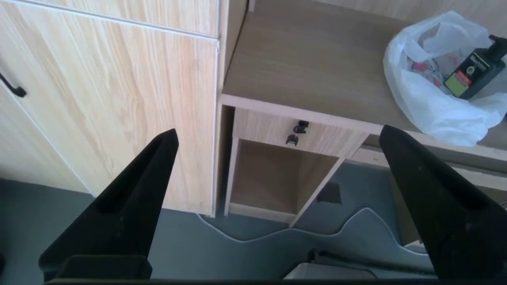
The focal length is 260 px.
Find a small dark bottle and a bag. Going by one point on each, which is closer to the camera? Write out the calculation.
Small dark bottle: pixel (483, 64), depth ~ 50.2 cm
Bag: pixel (453, 119), depth ~ 44.5 cm
Depths: 44.5 < 50.2
Closer to the camera: bag
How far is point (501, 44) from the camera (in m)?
0.481
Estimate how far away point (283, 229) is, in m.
1.043
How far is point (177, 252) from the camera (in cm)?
95.9
